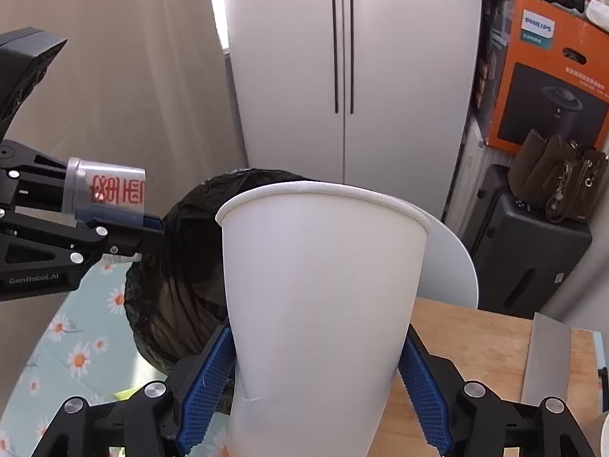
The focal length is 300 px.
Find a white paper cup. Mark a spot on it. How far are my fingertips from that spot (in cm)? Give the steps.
Where the fingertips would meet: at (312, 337), depth ≈ 12.9 cm
White paper cup: at (316, 320), depth ≈ 7.8 cm
Forward = object depth − fingertip depth = 7.8 − 12.9 = -5.1 cm
Right of the fingertips ≈ 0.1 cm
Down from the fingertips ≈ -1.9 cm
Distance = √(forward² + right² + down²) = √((-5.1)² + 0.1² + (-1.9)²) = 5.4 cm
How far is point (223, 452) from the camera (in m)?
0.29
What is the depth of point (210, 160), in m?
1.18
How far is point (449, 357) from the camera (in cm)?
34.0
